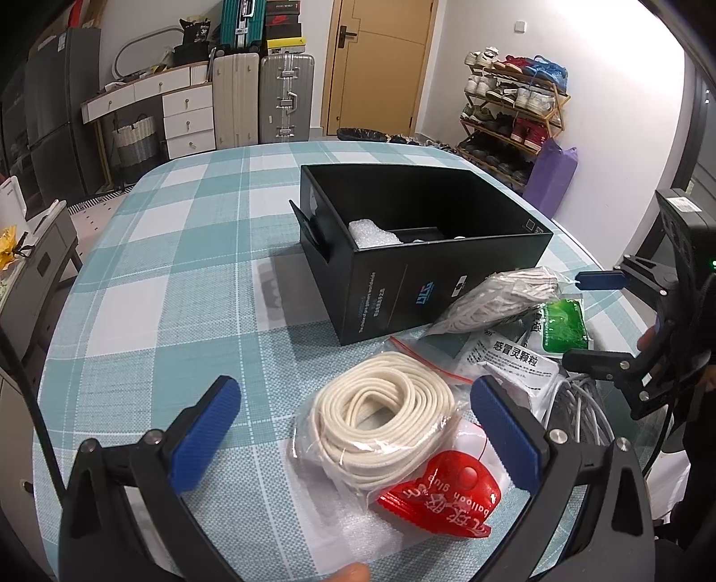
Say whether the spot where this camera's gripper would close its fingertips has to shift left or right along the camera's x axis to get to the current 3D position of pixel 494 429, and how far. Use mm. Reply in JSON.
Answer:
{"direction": "right", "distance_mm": 50}

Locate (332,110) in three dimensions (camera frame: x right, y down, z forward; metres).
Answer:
(-0.205, -1.597, 1.953)

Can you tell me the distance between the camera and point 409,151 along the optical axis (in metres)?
0.52

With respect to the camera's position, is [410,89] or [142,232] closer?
[142,232]

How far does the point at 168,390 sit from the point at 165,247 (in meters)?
0.16

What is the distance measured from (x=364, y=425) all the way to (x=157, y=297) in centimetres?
18.0

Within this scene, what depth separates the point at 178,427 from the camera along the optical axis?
6.5 cm

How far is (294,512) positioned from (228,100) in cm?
192.1

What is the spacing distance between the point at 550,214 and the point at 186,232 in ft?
5.53

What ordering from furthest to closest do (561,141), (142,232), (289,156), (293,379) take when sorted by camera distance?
(561,141) > (289,156) > (142,232) > (293,379)

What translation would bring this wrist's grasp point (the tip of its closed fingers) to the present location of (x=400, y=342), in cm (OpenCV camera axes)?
(2.9, -0.6, 4.6)

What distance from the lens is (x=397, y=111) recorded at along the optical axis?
2125 mm

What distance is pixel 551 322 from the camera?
179mm

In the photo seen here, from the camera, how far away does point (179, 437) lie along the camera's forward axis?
61 millimetres

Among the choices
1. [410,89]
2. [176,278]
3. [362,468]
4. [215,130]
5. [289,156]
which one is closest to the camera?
[362,468]

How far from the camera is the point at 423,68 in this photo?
5.944ft

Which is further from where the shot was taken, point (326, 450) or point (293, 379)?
point (293, 379)

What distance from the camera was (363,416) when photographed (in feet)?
0.41

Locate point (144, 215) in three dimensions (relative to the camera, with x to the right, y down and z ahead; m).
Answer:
(-0.268, -0.104, 0.259)

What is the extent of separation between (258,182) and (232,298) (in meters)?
0.22

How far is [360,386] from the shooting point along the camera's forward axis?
134mm

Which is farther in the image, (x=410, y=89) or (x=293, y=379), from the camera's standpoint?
(x=410, y=89)

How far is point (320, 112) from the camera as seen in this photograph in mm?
1933

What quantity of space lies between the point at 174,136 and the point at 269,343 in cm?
190.3

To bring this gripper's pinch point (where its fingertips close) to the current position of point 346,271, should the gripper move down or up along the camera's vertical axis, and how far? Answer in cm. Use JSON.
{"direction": "up", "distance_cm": 4.7}

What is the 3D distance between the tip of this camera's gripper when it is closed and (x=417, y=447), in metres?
0.05

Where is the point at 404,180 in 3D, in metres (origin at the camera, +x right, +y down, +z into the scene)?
(0.044, -0.106, 0.231)
